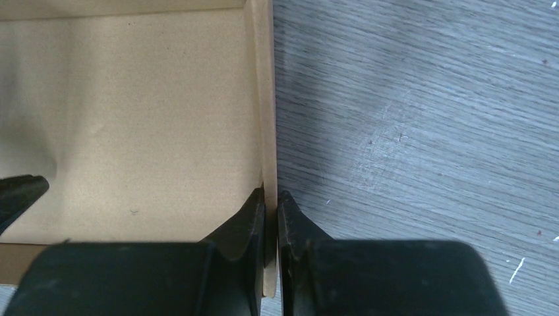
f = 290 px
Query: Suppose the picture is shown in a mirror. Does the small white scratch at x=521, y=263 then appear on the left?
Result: Yes.
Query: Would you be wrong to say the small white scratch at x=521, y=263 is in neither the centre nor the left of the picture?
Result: No.
